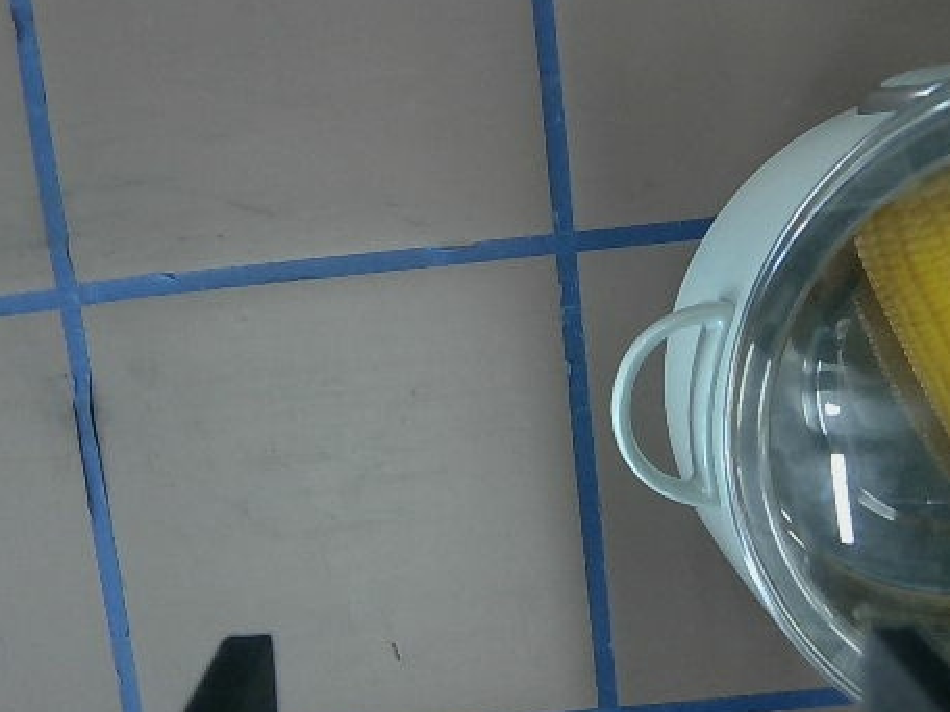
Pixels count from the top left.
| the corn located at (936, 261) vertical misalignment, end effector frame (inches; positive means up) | 2.1 |
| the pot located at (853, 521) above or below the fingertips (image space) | above |
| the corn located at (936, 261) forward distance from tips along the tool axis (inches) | 8.0 |
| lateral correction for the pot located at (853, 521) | right |
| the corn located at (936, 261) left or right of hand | right |
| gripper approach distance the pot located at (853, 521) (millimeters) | 251 |
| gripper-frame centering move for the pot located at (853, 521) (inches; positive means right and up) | (5.7, -2.4) |
